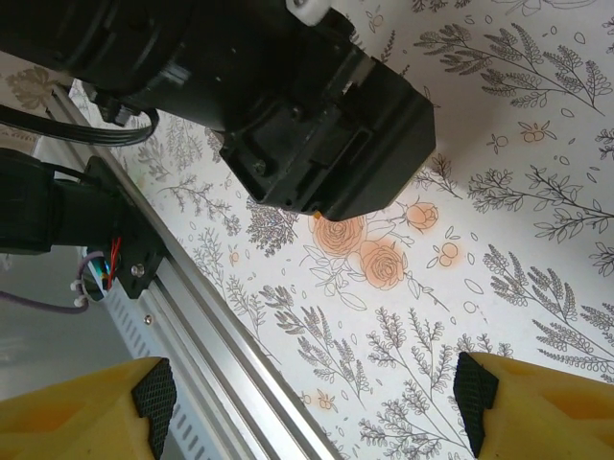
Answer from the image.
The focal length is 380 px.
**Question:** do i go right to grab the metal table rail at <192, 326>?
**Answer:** no

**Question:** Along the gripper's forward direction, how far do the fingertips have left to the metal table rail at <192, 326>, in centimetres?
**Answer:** about 19.8cm

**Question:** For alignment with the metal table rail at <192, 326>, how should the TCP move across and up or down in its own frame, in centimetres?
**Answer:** left 10.5cm and down 14.8cm

